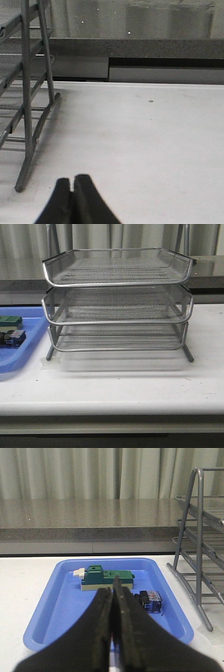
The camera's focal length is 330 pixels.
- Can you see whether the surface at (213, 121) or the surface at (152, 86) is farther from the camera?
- the surface at (152, 86)
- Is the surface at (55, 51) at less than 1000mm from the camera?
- yes
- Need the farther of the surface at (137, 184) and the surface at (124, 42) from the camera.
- the surface at (124, 42)
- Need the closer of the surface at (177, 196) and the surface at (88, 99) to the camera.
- the surface at (177, 196)
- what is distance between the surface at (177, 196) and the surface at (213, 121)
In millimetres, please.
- 205mm
